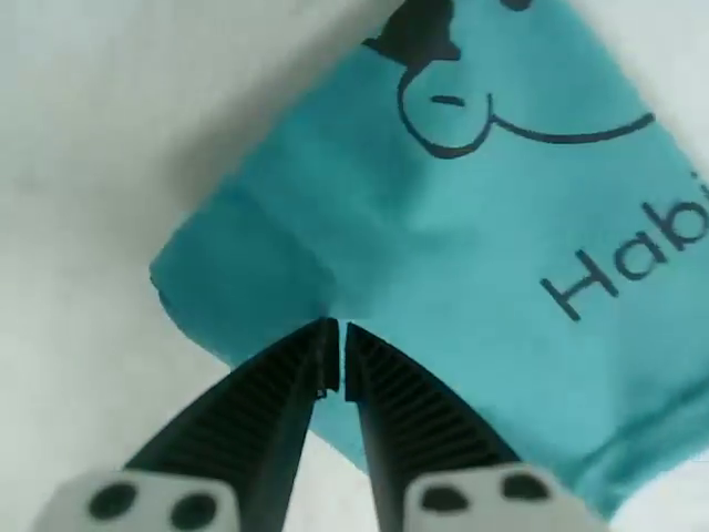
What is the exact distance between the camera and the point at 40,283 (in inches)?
7.00

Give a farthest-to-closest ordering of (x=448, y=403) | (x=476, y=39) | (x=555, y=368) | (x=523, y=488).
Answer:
(x=555, y=368) > (x=476, y=39) > (x=448, y=403) > (x=523, y=488)

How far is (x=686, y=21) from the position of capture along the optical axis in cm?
15.6

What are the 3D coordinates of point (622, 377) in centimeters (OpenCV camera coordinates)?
(9.0, 3.9, 17.7)

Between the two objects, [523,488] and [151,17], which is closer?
[523,488]

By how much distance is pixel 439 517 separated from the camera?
7.0 cm

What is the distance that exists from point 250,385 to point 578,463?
0.446 ft

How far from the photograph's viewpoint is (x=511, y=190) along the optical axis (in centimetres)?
15.9

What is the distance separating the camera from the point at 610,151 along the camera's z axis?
15.8 centimetres

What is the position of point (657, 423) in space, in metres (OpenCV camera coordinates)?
(0.105, 0.056, 0.179)

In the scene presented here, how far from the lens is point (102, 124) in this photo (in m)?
0.16

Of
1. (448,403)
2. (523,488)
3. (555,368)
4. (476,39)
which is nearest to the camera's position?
(523,488)

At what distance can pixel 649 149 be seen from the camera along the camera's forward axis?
158 millimetres

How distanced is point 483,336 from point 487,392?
20 mm

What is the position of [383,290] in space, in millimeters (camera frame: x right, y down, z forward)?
(6, 8, 160)

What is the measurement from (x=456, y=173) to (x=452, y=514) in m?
0.11

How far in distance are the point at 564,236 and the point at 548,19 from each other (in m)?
0.07

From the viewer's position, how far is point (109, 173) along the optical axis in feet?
0.55

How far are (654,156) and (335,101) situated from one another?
0.334 ft

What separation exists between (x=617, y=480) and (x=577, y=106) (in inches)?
5.25

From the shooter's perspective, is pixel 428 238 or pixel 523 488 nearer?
pixel 523 488

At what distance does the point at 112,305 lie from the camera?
0.18m

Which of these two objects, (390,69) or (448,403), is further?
(390,69)
